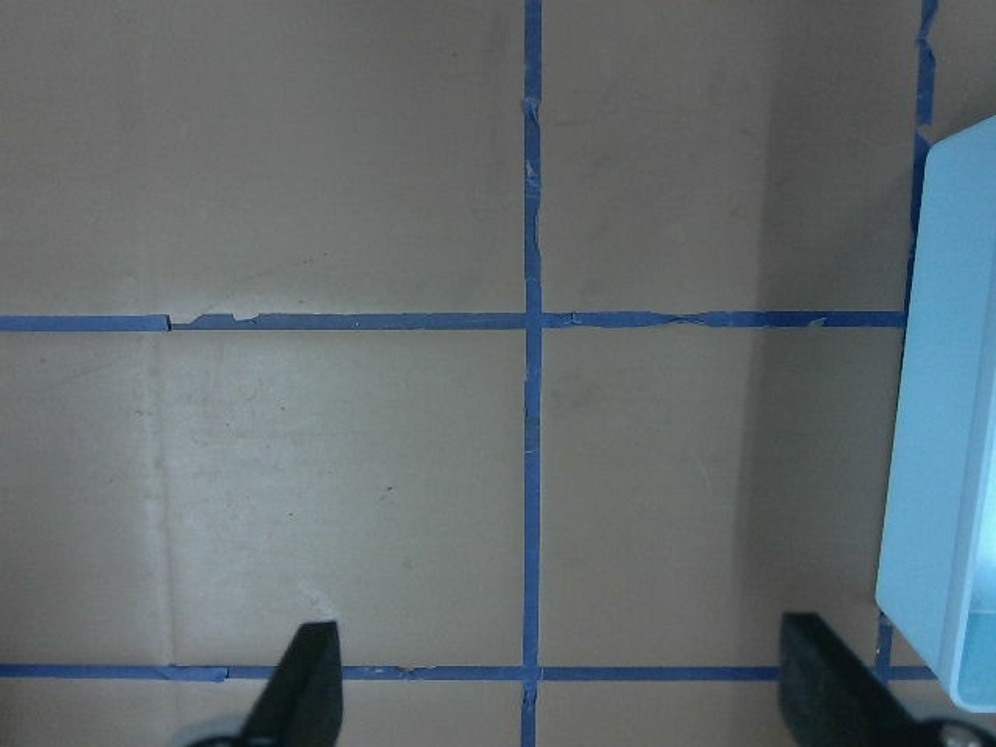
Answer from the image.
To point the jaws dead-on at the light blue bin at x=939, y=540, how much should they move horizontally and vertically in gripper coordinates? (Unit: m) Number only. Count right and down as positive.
[+0.230, +0.061]
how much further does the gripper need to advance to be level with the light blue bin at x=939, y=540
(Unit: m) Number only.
0.235
